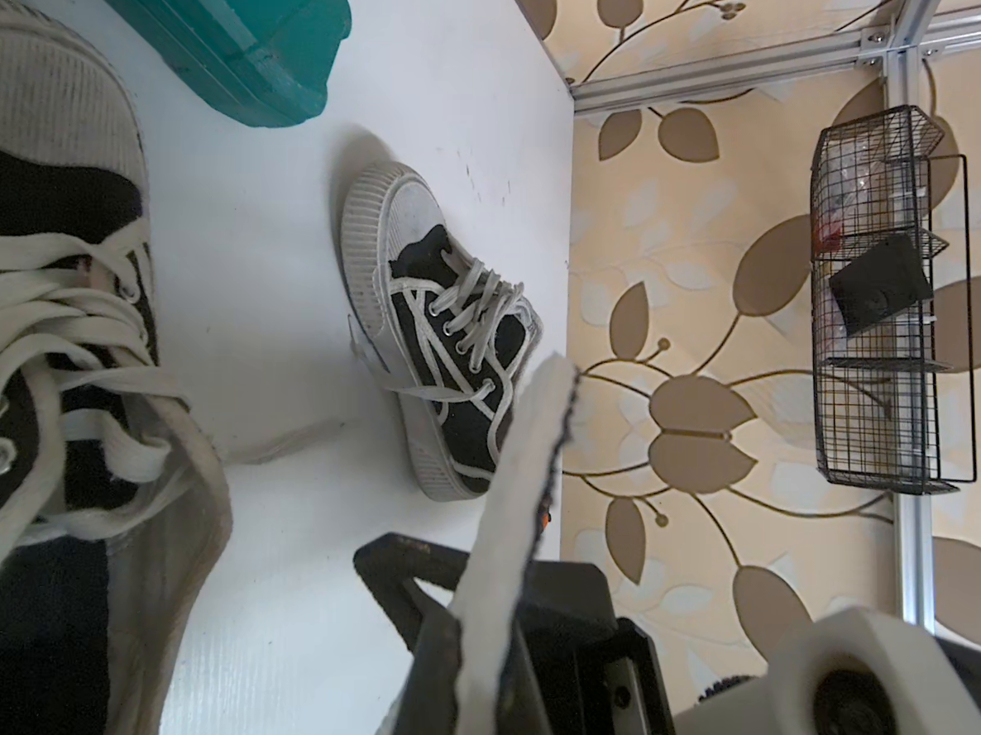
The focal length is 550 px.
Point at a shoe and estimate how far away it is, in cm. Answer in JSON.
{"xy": [448, 323], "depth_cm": 35.6}
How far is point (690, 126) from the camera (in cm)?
80.8
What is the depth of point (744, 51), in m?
0.736
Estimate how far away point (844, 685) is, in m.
0.134
